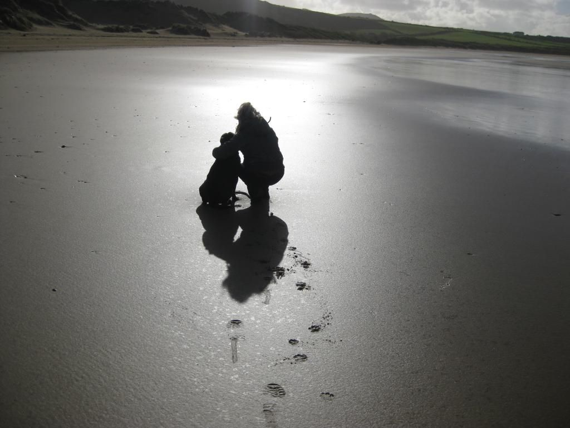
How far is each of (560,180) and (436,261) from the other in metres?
2.99

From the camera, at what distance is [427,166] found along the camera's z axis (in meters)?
6.19

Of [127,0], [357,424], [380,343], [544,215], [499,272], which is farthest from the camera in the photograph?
[127,0]

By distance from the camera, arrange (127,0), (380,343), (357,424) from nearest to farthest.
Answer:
(357,424), (380,343), (127,0)

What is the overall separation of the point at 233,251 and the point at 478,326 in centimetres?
174

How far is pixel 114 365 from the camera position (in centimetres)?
245

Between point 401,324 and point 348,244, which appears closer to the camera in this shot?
point 401,324

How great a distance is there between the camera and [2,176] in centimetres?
492

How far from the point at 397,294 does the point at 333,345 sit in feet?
2.44

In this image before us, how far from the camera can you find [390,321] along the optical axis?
2.94 meters

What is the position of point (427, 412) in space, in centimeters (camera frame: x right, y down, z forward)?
(63, 87, 226)

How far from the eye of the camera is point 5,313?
9.26 feet

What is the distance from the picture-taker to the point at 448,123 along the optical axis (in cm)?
893

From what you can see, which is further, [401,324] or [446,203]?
[446,203]

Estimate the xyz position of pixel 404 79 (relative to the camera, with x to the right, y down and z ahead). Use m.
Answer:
(3.72, -4.19, 15.97)

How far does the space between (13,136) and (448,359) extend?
5858 millimetres

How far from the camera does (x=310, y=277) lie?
134 inches

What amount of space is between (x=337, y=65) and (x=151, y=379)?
63.5 feet

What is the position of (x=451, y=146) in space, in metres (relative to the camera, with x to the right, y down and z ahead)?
(2.35, -0.94, 7.22)

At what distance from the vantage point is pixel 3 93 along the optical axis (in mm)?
9125

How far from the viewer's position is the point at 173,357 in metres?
2.53

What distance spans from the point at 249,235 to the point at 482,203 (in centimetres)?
240

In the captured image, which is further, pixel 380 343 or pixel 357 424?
pixel 380 343
